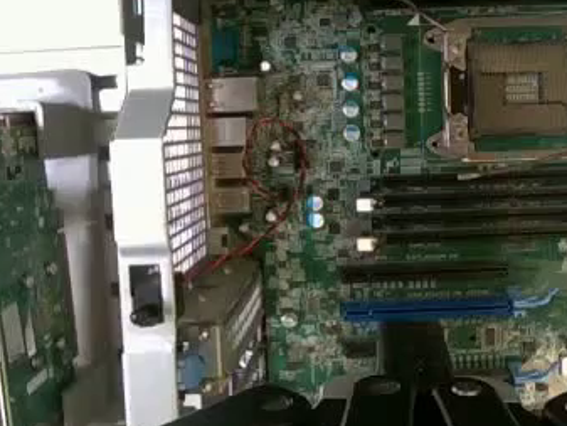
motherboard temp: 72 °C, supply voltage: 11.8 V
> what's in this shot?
A green computer motherboard in a metal case with a CPU socket, slots and a thin red wire, part of another circuit board at the left, and black gripper parts along the bottom edge.
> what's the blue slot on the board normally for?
plugging in an expansion card
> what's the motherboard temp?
72 °C
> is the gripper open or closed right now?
can't tell from this view
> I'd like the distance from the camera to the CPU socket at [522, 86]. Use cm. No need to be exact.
34
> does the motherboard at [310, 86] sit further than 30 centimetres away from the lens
Yes.
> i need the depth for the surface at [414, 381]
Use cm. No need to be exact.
12
